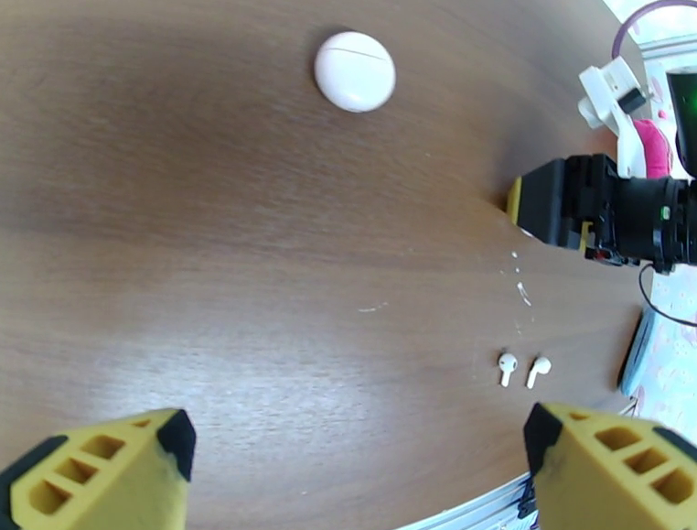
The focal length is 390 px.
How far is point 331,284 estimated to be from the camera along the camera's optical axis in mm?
225

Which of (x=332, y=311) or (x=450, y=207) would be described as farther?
(x=450, y=207)

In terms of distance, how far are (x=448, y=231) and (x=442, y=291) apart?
42 millimetres

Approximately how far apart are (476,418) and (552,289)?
0.473 feet

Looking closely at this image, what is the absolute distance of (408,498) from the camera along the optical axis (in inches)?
10.68

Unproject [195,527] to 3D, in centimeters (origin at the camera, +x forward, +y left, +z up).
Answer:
(19.1, 10.2, -17.6)

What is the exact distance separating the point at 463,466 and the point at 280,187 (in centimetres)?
27.9

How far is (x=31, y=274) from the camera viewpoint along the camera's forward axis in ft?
0.472

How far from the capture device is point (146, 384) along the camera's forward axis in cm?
17.8

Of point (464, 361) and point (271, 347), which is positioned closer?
point (271, 347)

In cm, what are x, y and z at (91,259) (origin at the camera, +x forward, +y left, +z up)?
(16.1, 13.0, 0.1)

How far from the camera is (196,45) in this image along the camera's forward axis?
17.3cm

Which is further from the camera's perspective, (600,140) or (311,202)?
(600,140)

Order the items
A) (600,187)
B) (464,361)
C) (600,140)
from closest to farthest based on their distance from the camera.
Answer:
(600,187)
(464,361)
(600,140)

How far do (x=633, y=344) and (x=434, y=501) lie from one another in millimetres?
430

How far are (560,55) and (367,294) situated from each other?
0.348 meters

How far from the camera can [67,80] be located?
0.141m

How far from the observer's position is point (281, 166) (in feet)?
0.671

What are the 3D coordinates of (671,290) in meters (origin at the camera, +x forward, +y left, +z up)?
(0.530, -0.622, -0.060)

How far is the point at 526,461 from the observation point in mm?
351

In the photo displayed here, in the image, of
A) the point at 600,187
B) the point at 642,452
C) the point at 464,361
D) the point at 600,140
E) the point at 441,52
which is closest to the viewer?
the point at 642,452

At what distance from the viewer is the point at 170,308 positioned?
0.600 feet

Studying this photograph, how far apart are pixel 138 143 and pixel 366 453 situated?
0.792ft
